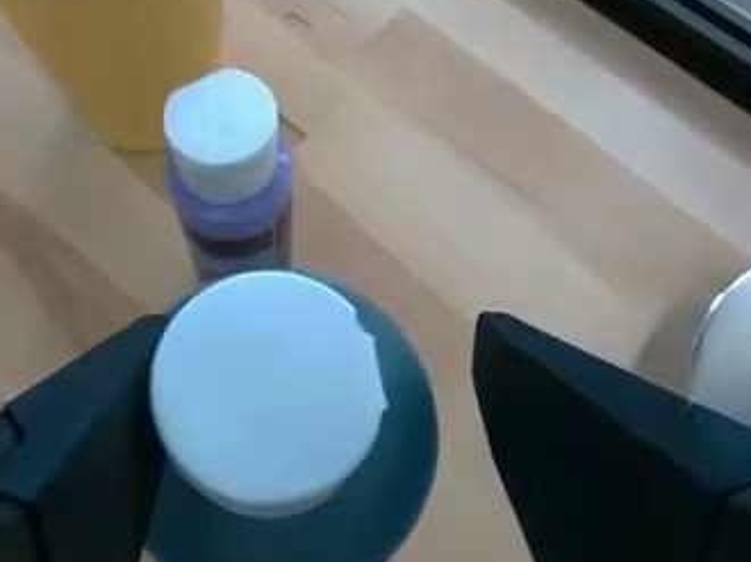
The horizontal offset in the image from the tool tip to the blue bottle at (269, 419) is 1 centimetre left.
